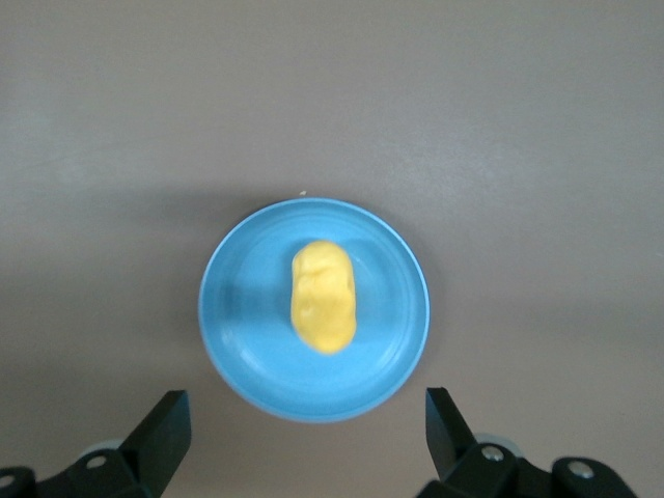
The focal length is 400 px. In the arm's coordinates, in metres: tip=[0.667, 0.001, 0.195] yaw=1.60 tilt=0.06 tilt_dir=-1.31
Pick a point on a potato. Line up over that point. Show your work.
Potato: pixel (324, 296)
Where the gripper would land: (331, 300)
Gap right in the image ≈ -0.006 m
Gap up in the image ≈ 0.004 m
Image right, in the arm's axes = (cos(yaw), sin(yaw)) = (cos(1.60), sin(1.60)) = (-0.029, 1.000)
Image up, in the arm's axes = (-sin(yaw), cos(yaw)) = (-1.000, -0.029)
Move = gap right × image right + gap up × image up = -0.006 × (-0.029, 1.000) + 0.004 × (-1.000, -0.029) = (-0.004, -0.006) m
Goal = tip + move = (0.667, 0.001) + (-0.004, -0.006) = (0.663, -0.005) m
Distance to move = √((-0.004)² + (-0.006)²) = 0.007 m
Already lined up (within 0.02 m)? 0.007 < 0.02, so yes
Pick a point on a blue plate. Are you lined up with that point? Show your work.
Blue plate: pixel (240, 342)
Where the gripper would land: (331, 300)
Gap right in the image ≈ -0.086 m
Gap up in the image ≈ -0.049 m
Image right, in the arm's axes = (cos(yaw), sin(yaw)) = (cos(1.60), sin(1.60)) = (-0.029, 1.000)
Image up, in the arm's axes = (-sin(yaw), cos(yaw)) = (-1.000, -0.029)
Move = gap right × image right + gap up × image up = -0.086 × (-0.029, 1.000) + (-0.049) × (-1.000, -0.029) = (0.051, -0.085) m
Goal = tip + move = (0.667, 0.001) + (0.051, -0.085) = (0.718, -0.084) m
Distance to move = √(0.051² + (-0.085)²) = 0.099 m
Lined up (within 0.02 m)? 0.099 ≥ 0.02, so no
